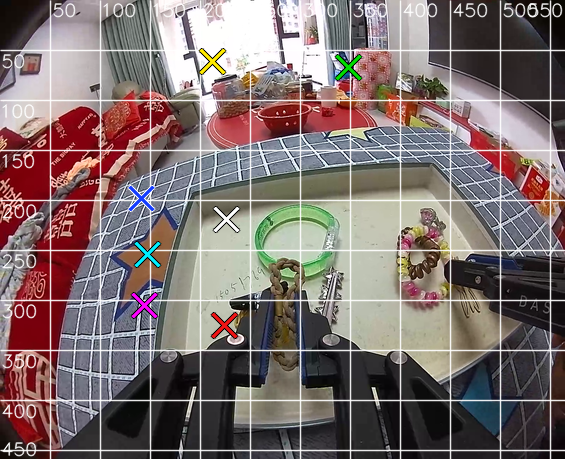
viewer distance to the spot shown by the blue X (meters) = 0.304
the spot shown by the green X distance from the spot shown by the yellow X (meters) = 2.685
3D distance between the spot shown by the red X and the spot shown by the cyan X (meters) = 0.135
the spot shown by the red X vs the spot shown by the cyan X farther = spot shown by the cyan X
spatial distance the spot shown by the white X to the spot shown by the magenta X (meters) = 0.125
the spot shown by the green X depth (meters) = 2.075
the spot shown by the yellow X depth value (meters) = 2.964
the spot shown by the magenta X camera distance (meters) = 0.171
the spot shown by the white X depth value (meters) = 0.229
